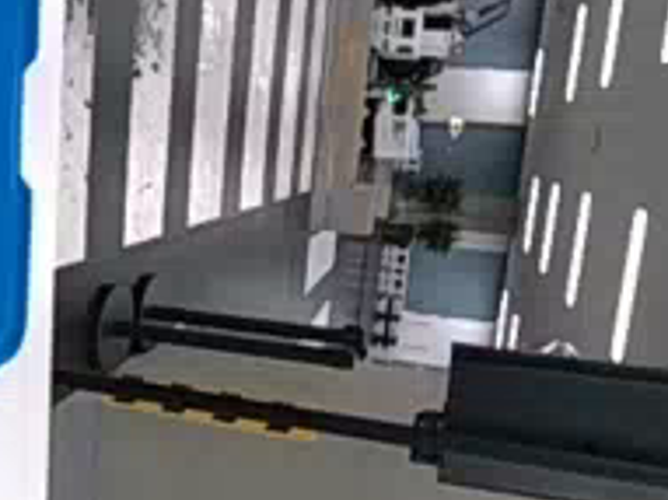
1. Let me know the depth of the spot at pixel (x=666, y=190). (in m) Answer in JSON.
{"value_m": 5.86}
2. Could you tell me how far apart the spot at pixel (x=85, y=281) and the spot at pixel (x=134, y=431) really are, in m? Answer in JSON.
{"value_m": 0.60}
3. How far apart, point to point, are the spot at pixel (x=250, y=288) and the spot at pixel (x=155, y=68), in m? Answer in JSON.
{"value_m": 2.25}
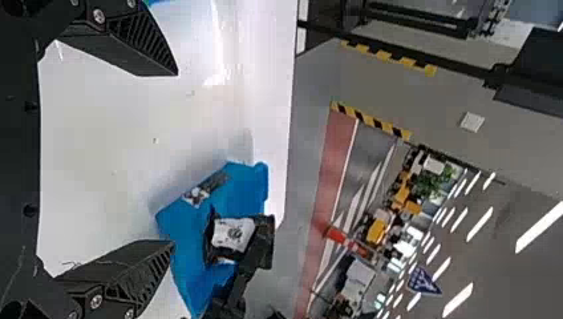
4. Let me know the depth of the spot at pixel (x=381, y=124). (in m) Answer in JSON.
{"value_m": 2.61}
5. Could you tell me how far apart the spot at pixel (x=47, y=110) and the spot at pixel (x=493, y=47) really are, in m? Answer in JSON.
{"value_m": 2.95}
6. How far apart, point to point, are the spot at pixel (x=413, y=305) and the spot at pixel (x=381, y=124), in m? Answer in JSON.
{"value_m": 5.89}
